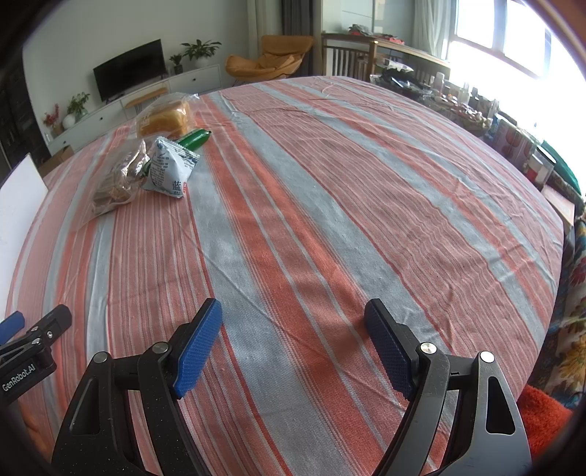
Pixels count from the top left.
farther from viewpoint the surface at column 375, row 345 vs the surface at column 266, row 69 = the surface at column 266, row 69
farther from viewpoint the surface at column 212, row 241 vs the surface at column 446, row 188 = the surface at column 446, row 188
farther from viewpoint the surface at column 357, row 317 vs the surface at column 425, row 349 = the surface at column 357, row 317
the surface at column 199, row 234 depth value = 6.3 inches
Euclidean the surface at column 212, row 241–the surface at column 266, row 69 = 74.2 inches
